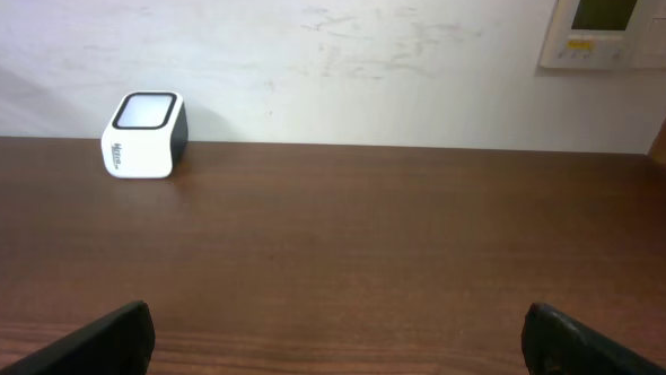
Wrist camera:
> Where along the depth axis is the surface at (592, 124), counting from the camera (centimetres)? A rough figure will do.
62 cm.
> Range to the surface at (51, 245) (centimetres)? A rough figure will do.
37 cm.
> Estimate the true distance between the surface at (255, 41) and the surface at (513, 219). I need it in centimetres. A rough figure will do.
44 cm.
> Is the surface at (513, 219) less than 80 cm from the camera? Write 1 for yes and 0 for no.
1
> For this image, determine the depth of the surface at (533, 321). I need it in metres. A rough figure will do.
0.09 m.
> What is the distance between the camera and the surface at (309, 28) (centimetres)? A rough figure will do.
54 cm.
